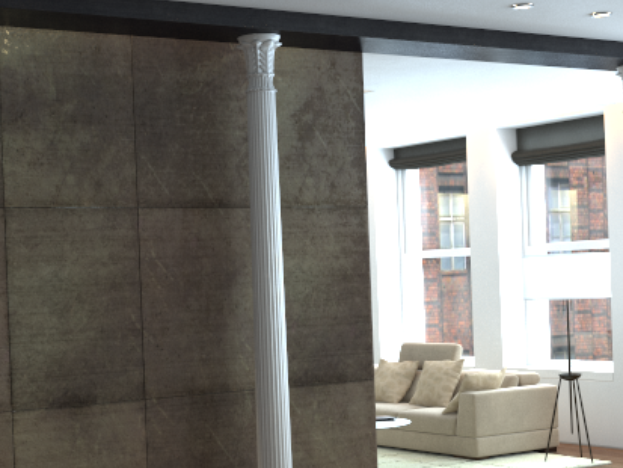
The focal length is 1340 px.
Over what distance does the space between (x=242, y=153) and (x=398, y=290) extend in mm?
7688

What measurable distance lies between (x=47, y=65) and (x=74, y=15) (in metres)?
0.42

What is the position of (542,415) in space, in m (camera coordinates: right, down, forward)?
(2.00, 1.59, 11.84)

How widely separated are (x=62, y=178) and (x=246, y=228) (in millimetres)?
1139

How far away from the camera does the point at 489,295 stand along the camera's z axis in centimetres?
1331

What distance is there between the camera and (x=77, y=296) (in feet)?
22.0

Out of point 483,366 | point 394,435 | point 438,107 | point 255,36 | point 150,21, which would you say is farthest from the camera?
point 483,366

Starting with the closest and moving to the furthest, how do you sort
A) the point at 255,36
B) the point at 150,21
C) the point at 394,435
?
1. the point at 150,21
2. the point at 255,36
3. the point at 394,435

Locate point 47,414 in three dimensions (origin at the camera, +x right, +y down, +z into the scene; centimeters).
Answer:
(-132, 90, 657)

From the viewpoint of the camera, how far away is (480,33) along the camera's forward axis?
7.86 metres

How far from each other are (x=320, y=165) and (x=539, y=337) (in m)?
6.14

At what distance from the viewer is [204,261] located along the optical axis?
23.5 ft

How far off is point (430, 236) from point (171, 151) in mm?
7746

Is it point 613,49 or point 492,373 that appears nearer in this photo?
point 613,49

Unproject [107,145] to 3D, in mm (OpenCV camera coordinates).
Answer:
(-1049, -456, 6854)

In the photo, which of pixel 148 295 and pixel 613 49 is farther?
pixel 613 49

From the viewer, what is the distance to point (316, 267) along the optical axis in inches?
300

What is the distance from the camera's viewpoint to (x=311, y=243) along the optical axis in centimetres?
760

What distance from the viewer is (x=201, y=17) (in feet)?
22.1

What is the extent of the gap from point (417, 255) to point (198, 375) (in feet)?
25.4

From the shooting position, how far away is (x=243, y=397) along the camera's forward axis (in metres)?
7.28

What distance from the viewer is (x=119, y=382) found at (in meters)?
6.82

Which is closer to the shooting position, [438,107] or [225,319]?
[225,319]
